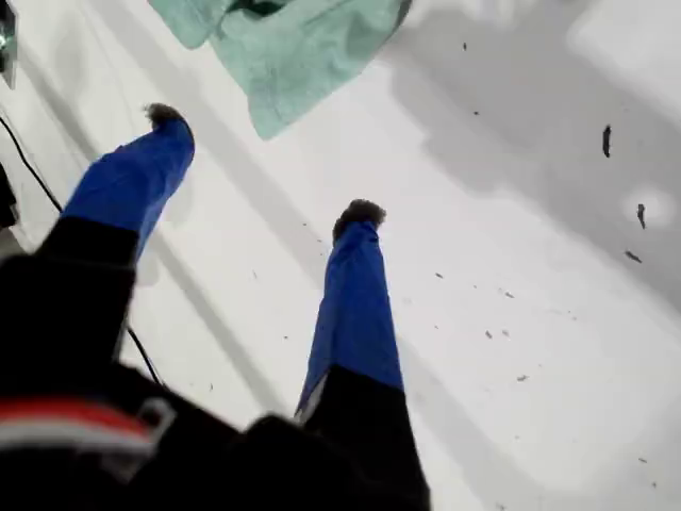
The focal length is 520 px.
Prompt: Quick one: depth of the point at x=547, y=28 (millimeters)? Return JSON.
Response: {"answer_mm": 168}

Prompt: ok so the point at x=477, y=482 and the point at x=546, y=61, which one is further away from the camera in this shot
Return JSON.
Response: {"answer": "point at x=477, y=482"}

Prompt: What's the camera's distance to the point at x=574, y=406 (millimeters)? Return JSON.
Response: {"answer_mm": 223}

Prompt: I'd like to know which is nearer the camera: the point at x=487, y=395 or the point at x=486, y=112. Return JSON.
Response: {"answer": "point at x=486, y=112"}

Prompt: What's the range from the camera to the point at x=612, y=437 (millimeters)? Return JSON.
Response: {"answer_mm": 217}

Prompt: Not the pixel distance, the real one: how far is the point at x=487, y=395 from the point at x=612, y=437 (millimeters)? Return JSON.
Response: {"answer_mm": 54}

